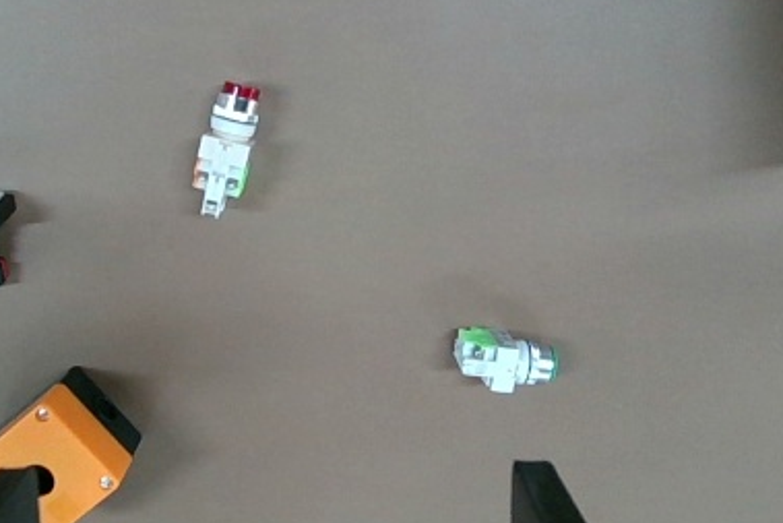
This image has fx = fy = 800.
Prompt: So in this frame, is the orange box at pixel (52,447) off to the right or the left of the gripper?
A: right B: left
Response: B

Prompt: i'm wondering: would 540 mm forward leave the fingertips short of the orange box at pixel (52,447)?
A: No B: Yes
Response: A

